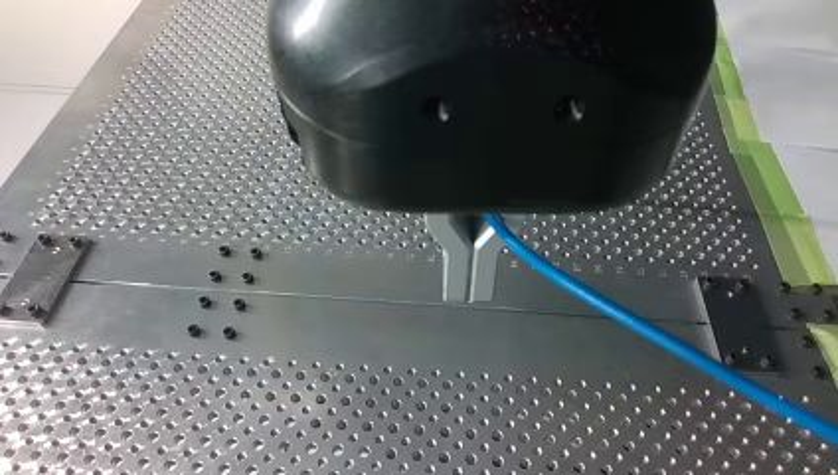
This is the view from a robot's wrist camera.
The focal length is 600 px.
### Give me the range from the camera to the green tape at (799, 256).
about 0.589 m

